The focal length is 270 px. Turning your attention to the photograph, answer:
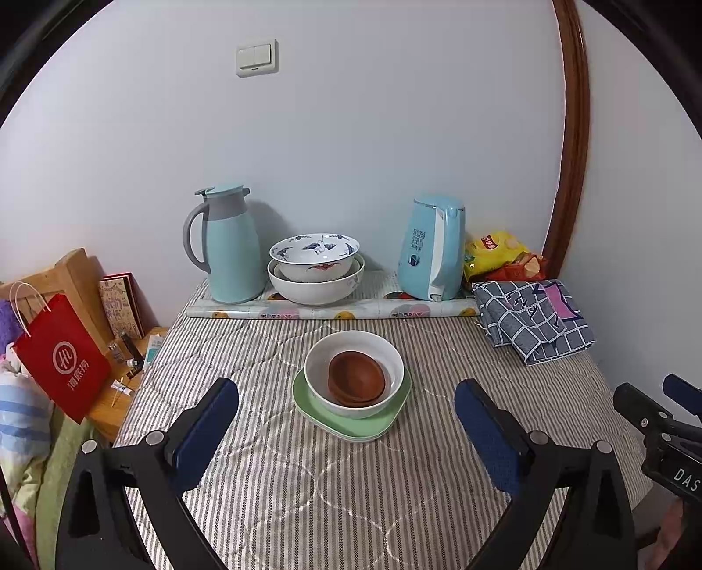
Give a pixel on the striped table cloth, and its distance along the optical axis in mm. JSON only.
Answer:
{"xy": [351, 491], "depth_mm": 259}

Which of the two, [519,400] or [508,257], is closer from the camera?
[519,400]

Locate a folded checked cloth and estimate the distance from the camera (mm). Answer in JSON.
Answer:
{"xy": [533, 320], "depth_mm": 449}

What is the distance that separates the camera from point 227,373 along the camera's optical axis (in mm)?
401

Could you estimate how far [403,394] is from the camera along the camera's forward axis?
13.23 inches

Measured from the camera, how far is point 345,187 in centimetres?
56.3

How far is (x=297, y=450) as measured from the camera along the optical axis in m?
0.30

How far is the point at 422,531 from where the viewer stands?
0.21 metres

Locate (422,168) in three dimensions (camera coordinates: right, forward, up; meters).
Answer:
(0.171, 0.540, 0.311)

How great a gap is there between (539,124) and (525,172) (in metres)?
0.15

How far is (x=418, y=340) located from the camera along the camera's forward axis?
468 mm

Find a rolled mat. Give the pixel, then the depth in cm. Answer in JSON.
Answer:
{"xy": [329, 312], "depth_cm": 50.0}

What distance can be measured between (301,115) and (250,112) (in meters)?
0.12

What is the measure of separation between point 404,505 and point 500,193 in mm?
692

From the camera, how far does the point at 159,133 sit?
1.426 ft

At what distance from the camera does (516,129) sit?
467 millimetres

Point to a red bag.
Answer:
[62,360]

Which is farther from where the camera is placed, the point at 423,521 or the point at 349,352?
the point at 349,352

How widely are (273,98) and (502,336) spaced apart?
0.67 metres

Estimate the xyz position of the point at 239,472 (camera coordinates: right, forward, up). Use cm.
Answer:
(-13.4, 26.9, -20.7)

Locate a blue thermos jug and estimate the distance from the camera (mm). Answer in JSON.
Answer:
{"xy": [231, 250], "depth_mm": 485}

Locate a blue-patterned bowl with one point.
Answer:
[314,257]

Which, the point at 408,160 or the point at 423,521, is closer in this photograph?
the point at 423,521
